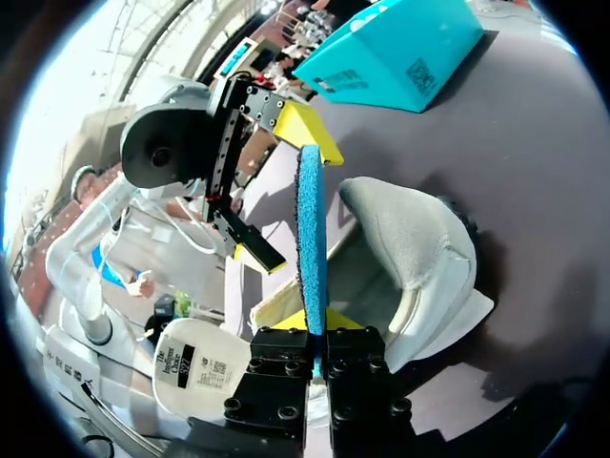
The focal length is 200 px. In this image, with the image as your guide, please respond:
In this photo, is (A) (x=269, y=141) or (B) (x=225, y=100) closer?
(B) (x=225, y=100)

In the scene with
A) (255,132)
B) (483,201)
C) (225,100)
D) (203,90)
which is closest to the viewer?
(225,100)

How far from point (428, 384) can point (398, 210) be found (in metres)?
0.143

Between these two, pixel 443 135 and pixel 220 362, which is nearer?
pixel 220 362

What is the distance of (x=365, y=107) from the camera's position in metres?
0.330

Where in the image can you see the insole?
(312, 230)

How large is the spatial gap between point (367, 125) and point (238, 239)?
28.5 centimetres

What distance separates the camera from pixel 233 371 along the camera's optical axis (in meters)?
0.117

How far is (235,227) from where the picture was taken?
0.504ft

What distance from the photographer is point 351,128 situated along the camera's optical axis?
340 mm

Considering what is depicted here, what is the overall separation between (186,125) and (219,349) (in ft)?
0.544

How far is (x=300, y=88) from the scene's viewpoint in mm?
2179

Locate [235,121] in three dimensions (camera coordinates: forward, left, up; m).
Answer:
(0.128, 0.064, 0.087)

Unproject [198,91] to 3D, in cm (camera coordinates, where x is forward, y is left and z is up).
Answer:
(15.1, 13.3, 16.0)

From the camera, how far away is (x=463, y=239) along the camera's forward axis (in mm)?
74

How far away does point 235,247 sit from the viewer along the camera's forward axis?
0.146 metres

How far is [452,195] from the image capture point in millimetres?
153
